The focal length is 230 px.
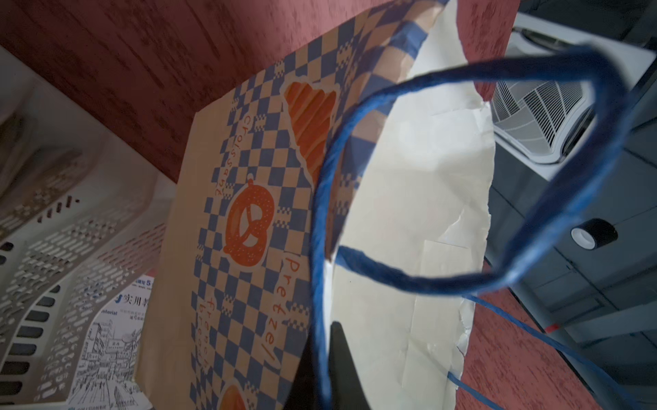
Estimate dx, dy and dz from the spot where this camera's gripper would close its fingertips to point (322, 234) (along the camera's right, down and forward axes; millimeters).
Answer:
(-1, -41, -25)

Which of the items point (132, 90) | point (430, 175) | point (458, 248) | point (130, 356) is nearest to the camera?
point (430, 175)

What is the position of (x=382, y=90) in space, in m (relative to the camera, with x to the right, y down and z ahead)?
(0.018, -0.034, 0.074)

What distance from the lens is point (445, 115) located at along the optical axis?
0.611ft

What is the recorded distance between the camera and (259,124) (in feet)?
0.437

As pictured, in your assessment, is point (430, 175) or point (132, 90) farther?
point (132, 90)

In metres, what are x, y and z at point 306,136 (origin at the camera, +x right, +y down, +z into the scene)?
(-0.009, -0.028, 0.104)

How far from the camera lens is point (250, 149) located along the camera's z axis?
0.437ft

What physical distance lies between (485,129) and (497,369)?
0.782 m

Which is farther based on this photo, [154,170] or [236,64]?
[154,170]

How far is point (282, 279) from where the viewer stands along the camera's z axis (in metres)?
0.098

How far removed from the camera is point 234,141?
148mm

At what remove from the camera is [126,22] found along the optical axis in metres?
0.258

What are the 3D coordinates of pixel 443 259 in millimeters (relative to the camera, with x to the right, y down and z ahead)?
(140, 63, 273)

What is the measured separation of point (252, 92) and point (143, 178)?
0.345 metres

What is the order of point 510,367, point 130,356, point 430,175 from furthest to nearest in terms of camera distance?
point 510,367 → point 130,356 → point 430,175

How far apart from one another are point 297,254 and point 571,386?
0.941 meters

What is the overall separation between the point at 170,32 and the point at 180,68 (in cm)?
3.8

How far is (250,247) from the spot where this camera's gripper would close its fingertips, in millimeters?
51

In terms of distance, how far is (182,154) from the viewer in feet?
1.268

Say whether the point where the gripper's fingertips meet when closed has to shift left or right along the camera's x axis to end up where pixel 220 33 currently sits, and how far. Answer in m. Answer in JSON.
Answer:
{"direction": "left", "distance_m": 0.133}

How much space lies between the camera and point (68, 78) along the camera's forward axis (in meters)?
0.278

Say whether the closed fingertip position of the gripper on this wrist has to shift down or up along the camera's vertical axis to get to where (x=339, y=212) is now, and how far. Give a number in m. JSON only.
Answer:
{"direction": "up", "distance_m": 0.048}

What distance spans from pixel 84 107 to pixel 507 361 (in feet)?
3.533

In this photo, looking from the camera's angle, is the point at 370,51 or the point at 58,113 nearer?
the point at 370,51

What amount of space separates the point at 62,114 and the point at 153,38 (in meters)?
0.153

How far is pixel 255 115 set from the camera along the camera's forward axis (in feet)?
0.451
